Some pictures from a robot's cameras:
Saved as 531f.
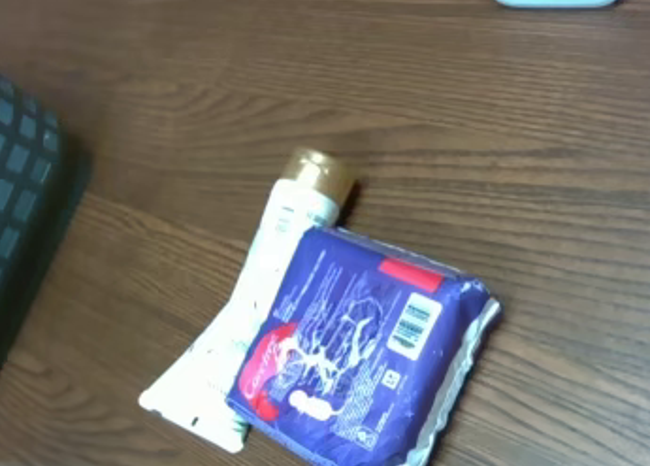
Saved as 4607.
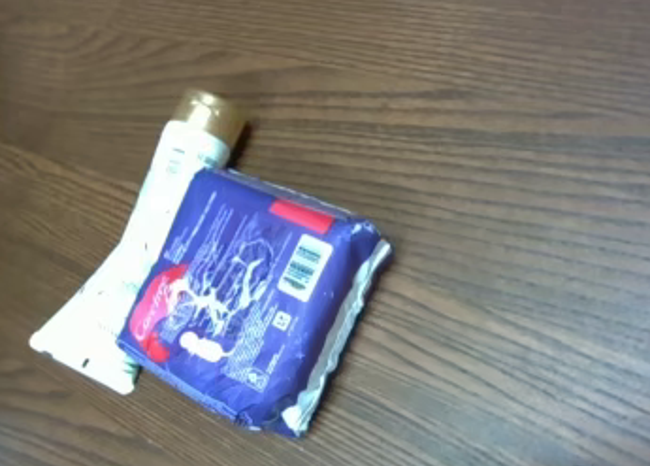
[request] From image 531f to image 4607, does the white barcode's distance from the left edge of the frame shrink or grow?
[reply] Shrink.
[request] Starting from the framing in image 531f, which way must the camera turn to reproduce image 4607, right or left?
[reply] Right.
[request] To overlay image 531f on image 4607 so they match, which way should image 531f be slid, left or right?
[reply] Left.
